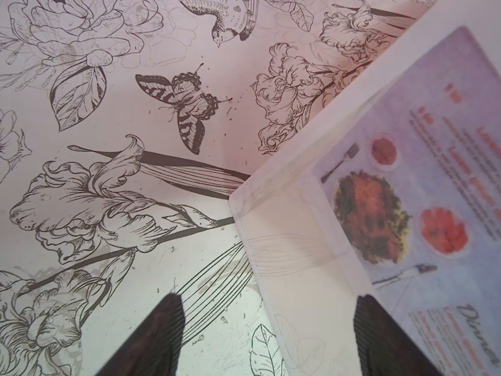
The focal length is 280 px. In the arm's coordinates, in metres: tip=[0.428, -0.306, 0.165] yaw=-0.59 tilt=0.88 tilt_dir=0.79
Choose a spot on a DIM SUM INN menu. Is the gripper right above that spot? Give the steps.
DIM SUM INN menu: pixel (449, 199)
Spot straight below the gripper: (232, 289)
Offset right in the image ~ 0.055 m
Offset up in the image ~ 0.032 m
Image right, in the arm's axes = (cos(yaw), sin(yaw)) = (cos(-0.59), sin(-0.59)) = (0.831, -0.556)
Image up, in the arm's axes = (-sin(yaw), cos(yaw)) = (0.556, 0.831)
Move = offset right * image right + offset up * image up = 0.055 * (0.831, -0.556) + 0.032 * (0.556, 0.831) = (0.063, -0.004) m
New position = tip + move = (0.428, -0.306) + (0.063, -0.004) = (0.491, -0.310) m
Length of the move = sqrt(0.063**2 + (-0.004)**2) = 0.063 m
Lined up (within 0.02 m)? 0.063 >= 0.02, so no
